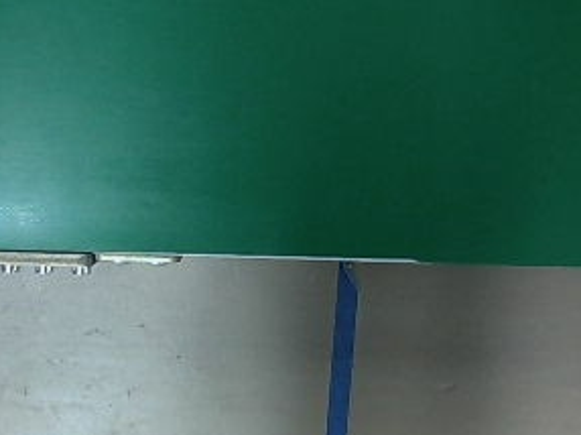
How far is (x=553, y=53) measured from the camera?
0.372 meters

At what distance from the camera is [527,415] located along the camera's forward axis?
45.4 centimetres

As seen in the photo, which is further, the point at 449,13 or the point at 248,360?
the point at 248,360

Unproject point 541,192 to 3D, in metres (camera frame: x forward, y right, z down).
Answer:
(0.375, 0.098, -0.010)

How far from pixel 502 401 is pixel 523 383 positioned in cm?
1.3

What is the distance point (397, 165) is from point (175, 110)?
0.289 feet

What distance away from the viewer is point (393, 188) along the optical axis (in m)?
0.372

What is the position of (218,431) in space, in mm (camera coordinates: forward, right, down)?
(448, -35, 104)

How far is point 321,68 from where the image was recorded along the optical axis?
1.208 ft

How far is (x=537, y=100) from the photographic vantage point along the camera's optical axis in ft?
1.224

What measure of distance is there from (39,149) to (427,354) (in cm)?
20.5

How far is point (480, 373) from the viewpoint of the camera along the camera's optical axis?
1.479 feet

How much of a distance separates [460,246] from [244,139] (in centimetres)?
9.4

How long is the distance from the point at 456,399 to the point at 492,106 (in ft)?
0.498

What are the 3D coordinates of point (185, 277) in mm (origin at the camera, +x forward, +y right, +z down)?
(440, -49, 28)

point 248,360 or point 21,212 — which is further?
point 248,360

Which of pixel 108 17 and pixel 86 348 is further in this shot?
pixel 86 348

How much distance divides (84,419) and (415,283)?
171mm

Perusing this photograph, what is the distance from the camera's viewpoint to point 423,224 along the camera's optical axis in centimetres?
37.3

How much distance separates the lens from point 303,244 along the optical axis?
0.371 meters

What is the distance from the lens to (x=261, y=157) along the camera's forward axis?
1.211ft
